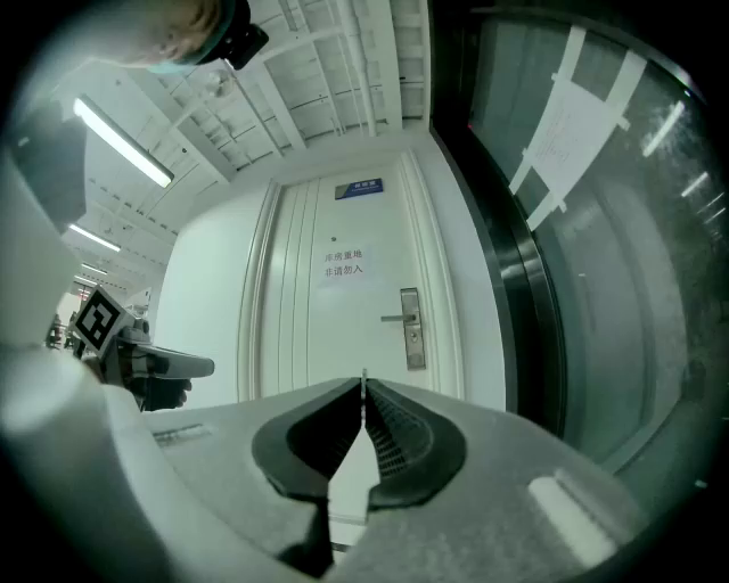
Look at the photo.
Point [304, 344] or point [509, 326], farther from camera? point [304, 344]
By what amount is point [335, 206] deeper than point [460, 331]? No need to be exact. 32 cm
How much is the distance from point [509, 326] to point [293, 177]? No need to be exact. 152 cm
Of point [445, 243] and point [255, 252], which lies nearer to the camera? point [445, 243]
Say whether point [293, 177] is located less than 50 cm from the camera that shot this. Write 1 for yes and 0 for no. 0
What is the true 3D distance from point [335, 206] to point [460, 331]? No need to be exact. 91 cm
